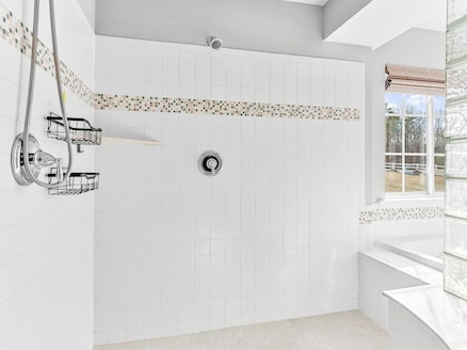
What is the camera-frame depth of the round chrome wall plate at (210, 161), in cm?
244.9
